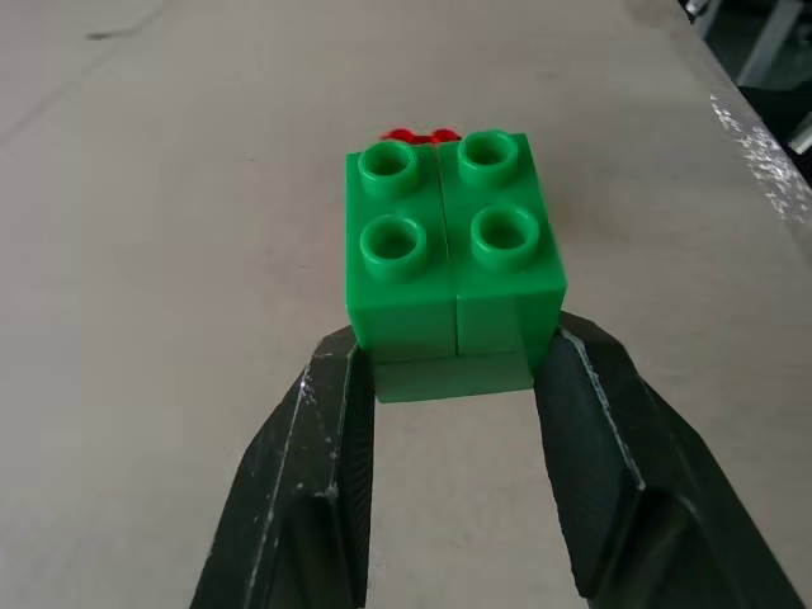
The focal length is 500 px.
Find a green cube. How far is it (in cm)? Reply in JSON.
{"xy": [442, 259], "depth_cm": 8.0}
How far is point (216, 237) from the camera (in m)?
0.20
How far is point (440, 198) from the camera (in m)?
0.09
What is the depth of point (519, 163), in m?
0.09
